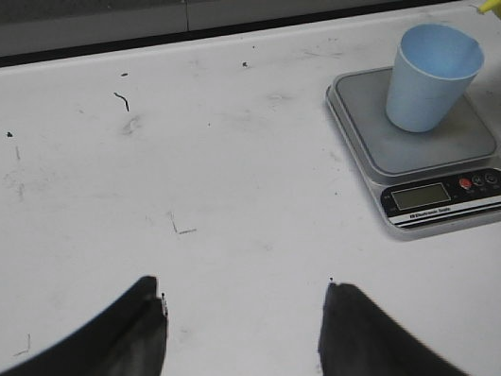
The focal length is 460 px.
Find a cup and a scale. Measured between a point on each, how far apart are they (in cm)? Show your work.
Cup: pixel (439, 59), depth: about 45.2 cm
Scale: pixel (441, 179), depth: about 46.4 cm
Offset in the image plane: about 11.7 cm
Depth offset = 46.4 - 45.2 = 1.2 cm
Total distance = sqrt(offset in the image plane^2 + depth offset^2) = sqrt(11.7^2 + 1.2^2) = 11.8 cm
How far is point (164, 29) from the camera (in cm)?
59.1
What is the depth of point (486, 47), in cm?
61.7
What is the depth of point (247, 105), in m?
0.541
